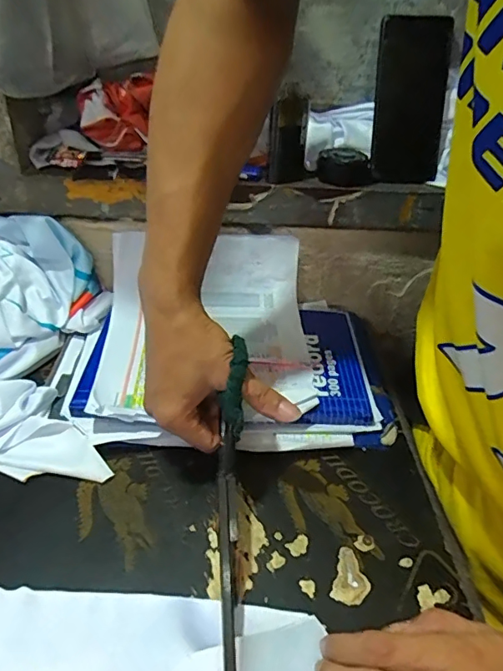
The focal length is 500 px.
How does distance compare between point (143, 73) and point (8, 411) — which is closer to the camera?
point (8, 411)

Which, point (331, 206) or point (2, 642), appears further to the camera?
point (331, 206)

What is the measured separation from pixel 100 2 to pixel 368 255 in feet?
1.293

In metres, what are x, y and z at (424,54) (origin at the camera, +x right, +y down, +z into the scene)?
(0.186, -0.301, 0.539)

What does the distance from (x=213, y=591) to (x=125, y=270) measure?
387 mm

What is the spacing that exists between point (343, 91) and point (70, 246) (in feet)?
1.208

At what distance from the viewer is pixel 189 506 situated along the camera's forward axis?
405mm

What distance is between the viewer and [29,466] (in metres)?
0.429

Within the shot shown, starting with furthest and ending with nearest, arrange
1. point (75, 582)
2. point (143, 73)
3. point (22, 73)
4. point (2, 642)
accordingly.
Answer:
1. point (143, 73)
2. point (22, 73)
3. point (75, 582)
4. point (2, 642)

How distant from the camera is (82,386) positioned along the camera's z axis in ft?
1.582

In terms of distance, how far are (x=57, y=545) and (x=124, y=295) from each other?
1.003ft

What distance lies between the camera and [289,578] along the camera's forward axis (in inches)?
14.02

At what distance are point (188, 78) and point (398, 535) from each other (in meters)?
0.372

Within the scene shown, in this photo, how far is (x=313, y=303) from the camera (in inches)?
25.32

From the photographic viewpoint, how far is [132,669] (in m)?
0.296

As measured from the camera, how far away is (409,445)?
472 millimetres

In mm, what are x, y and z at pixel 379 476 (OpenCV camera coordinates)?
(119, 131, 457)

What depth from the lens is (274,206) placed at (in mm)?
571

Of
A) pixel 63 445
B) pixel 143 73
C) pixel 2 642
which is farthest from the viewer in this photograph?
pixel 143 73

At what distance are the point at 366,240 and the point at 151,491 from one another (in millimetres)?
379

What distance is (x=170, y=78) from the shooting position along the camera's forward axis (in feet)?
1.152

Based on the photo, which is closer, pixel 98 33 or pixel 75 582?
pixel 75 582

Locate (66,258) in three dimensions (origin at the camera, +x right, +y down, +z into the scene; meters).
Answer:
(-0.217, -0.090, 0.585)
